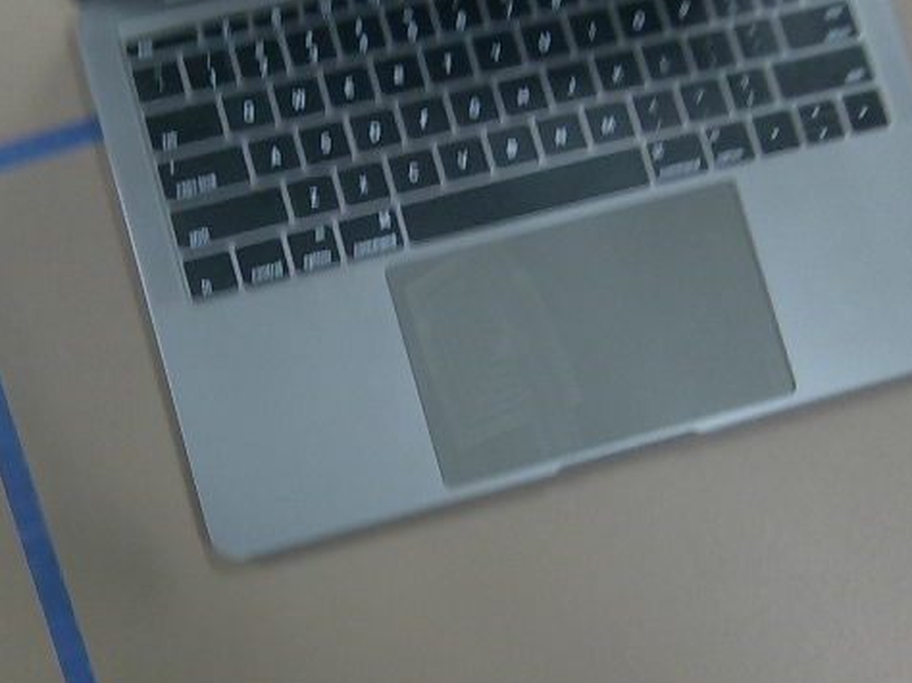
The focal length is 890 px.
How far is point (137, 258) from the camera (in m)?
0.32
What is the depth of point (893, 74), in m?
0.35
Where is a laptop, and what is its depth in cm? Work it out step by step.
Position in the image: (495, 212)
Opposite edges: (135, 253), (902, 47)
Apparent size = √((902 − 135)² + (253 − 47)²) = 794 px
Physical size ≈ 30.7 cm
Depth = focal length × physical size / apparent size = 890 × 30.7 / 794 = 34.4 cm
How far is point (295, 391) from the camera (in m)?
0.32
